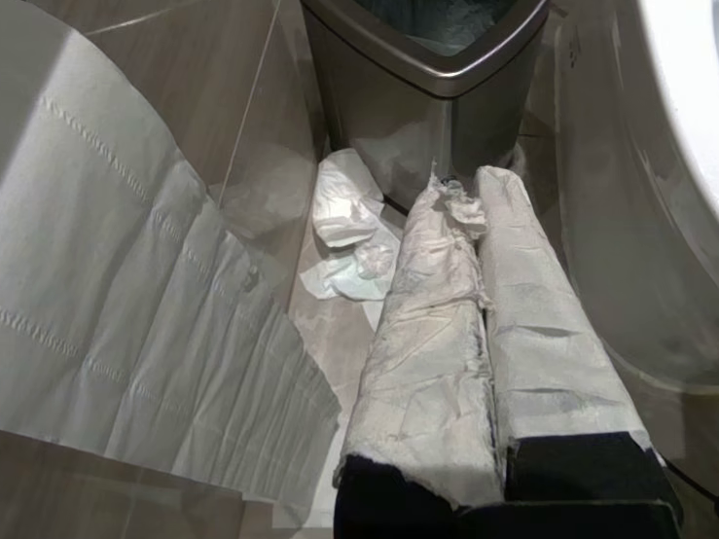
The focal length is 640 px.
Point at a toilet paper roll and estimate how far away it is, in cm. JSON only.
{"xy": [27, 291], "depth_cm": 14.9}
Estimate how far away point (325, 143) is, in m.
0.836
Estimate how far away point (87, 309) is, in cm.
17.3
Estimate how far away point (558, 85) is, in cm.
86.9
